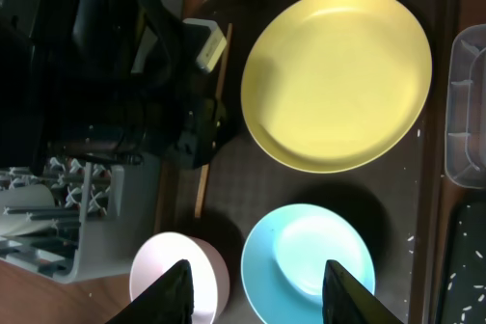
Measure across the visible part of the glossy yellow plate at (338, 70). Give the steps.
True size ≈ 18.3 cm
Edge pixels: (242, 86), (429, 86)
Size in the image = 429 - 242 = 187 px
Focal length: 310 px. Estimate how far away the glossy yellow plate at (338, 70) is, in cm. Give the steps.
Distance from the camera = focal length * true size / size in the image = 310 * 18.3 / 187 = 30.3 cm
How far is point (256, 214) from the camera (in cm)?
34.5
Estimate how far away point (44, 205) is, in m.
0.46
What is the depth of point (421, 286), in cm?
26.9
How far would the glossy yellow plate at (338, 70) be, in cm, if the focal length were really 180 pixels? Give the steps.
Distance from the camera = focal length * true size / size in the image = 180 * 18.3 / 187 = 17.6 cm
